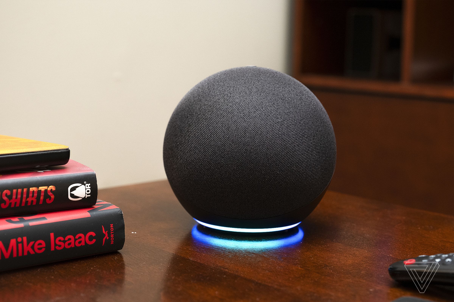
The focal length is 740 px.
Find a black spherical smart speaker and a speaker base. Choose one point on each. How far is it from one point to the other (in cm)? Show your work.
Black spherical smart speaker: at (249, 151), depth ≈ 59.3 cm
Speaker base: at (246, 230), depth ≈ 63.2 cm
Gap across the image ≈ 6.8 cm
Depth gap = 63.2 - 59.3 = 3.9 cm
Distance = sqrt(gap across the image^2 + depth gap^2) = sqrt(6.8^2 + 3.9^2) = 7.8 cm
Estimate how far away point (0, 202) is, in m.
0.550
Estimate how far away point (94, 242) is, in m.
0.578
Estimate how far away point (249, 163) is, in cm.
59.4
